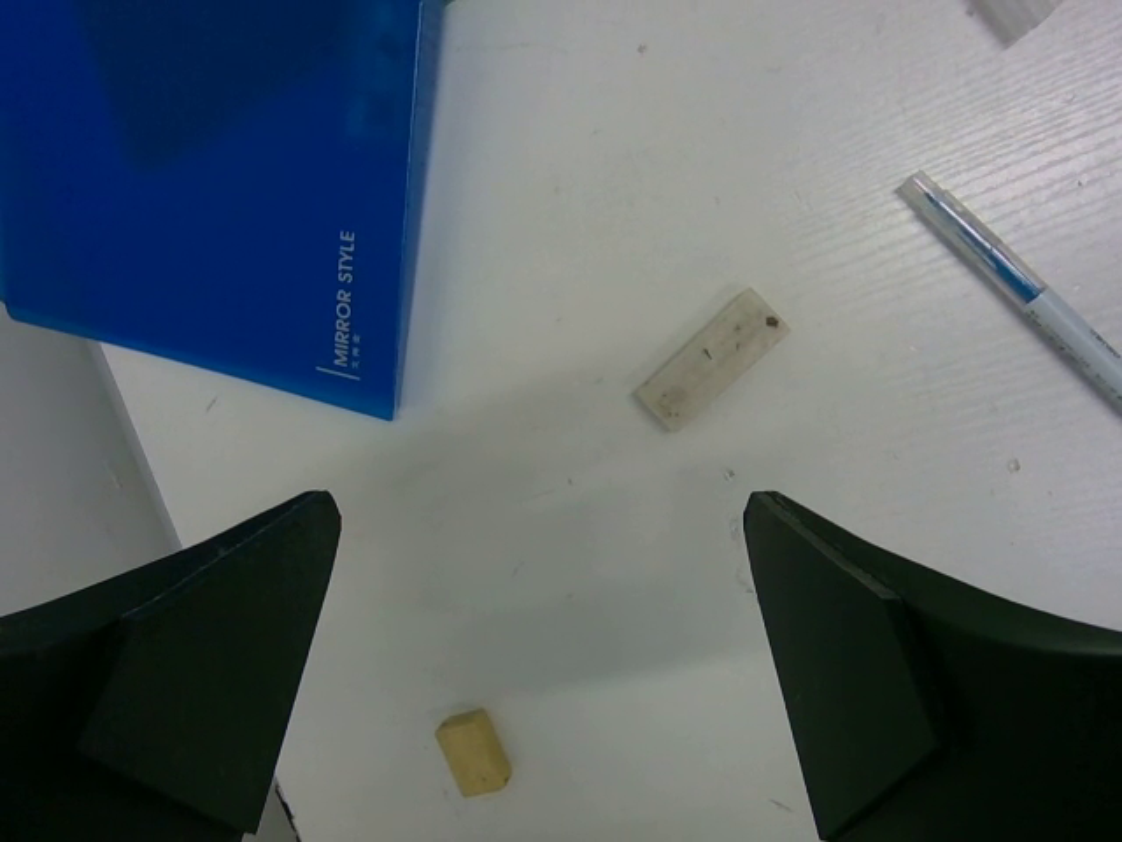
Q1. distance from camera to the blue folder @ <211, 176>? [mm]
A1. 284 mm

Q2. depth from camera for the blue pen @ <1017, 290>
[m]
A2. 0.213 m

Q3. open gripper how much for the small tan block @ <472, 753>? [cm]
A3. 2.6 cm

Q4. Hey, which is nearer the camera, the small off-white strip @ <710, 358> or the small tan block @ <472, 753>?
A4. the small off-white strip

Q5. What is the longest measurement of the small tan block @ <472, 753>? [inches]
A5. 1.4 in

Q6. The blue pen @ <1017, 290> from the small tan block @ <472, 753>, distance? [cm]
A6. 26.9 cm

